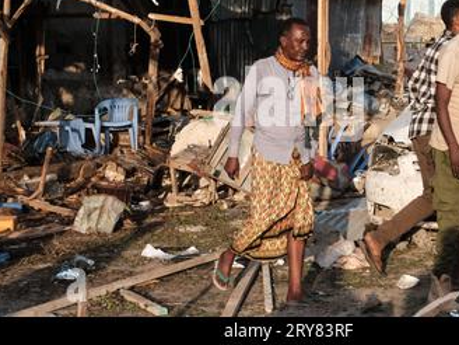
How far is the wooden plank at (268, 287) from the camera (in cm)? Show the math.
Edges: (266, 262), (270, 313)
Actual size ≈ 34.9 cm
Size in the image = sqrt((270 - 266)^2 + (313 - 262)^2) = 51 px
Focal length ≈ 870 px
Depth = focal length * actual size / size in the image = 870 * 34.9 / 51 = 595.4 cm
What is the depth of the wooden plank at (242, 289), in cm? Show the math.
Edges: (255, 261), (227, 316)
Actual size ≈ 42.0 cm
Size in the image = sqrt((255 - 227)^2 + (316 - 261)^2) = 62 px
Depth = focal length * actual size / size in the image = 870 * 42.0 / 62 = 589.4 cm
